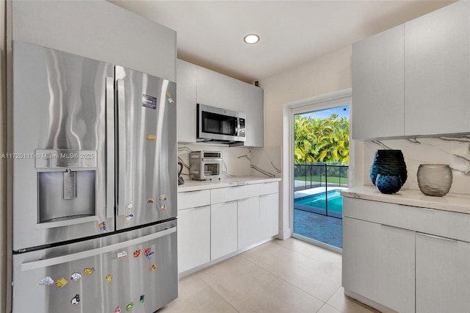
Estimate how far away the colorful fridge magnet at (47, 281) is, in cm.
112.7
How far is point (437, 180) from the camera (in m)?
1.540
